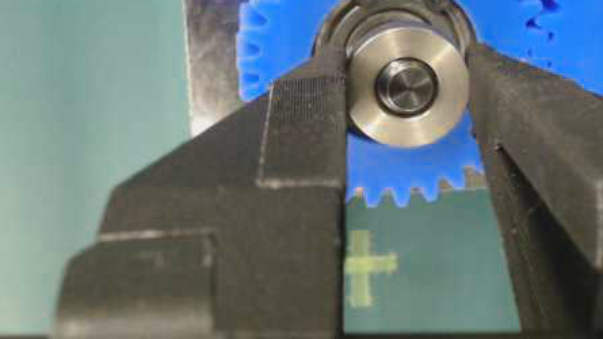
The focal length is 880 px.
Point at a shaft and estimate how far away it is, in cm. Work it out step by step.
Position in the image: (408, 87)
Endpoints: (384, 109), (428, 65)
Size in the image = sqrt((428 - 384)**2 + (109 - 65)**2) = 62 px
Physical size ~ 1.2 cm
Distance = focal length * physical size / size in the image = 880 * 1.2 / 62 = 17.0 cm
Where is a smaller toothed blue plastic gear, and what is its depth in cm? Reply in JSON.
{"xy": [296, 2], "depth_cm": 17.7}
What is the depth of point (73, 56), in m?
0.240
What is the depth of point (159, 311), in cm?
7.6
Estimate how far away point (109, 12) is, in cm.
23.8
